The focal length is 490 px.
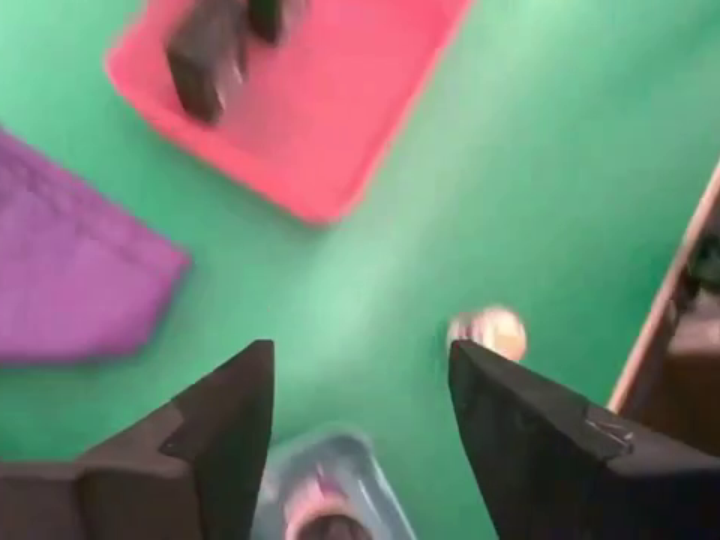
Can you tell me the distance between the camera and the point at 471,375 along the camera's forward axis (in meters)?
0.094

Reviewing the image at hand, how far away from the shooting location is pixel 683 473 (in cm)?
4.8

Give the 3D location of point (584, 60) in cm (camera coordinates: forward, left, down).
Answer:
(46.3, -20.4, -19.2)

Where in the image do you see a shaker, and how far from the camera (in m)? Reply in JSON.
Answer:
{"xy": [318, 501], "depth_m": 0.269}

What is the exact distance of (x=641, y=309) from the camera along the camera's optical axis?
1.423ft

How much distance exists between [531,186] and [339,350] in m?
0.217

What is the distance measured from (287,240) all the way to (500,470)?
1.003 ft

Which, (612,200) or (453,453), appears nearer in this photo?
(453,453)

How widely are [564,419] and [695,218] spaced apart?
48.0cm

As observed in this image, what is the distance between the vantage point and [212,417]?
2.64 inches

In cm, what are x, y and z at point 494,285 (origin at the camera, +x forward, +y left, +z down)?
(40.6, -10.8, 1.3)

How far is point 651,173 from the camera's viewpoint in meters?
0.459

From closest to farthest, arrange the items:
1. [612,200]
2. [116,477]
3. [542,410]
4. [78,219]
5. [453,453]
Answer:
[116,477] → [542,410] → [78,219] → [453,453] → [612,200]

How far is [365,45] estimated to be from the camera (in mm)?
412

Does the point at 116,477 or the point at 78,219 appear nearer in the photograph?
the point at 116,477

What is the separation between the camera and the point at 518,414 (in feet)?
0.252

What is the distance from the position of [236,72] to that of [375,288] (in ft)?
0.645

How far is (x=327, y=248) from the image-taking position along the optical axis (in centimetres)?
37.9
